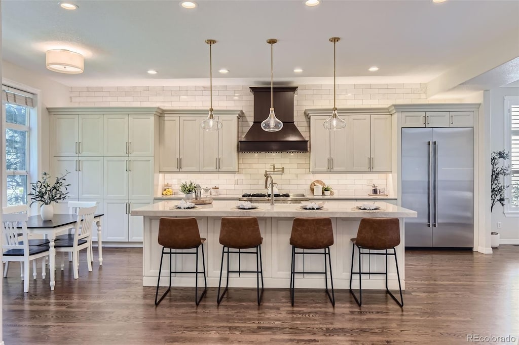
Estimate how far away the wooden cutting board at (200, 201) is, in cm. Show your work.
Edge pixels: (190, 201), (212, 201)
True size ≈ 28.1 cm
Size in the image = 212 - 190 = 22 px
Focal length ≈ 340 px
Depth = focal length * true size / size in the image = 340 * 28.1 / 22 = 434.3 cm
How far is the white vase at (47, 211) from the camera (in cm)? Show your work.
Edge pixels: (47, 204), (47, 220)
True size ≈ 21.1 cm
Size in the image = 220 - 204 = 16 px
Depth = focal length * true size / size in the image = 340 * 21.1 / 16 = 448.4 cm
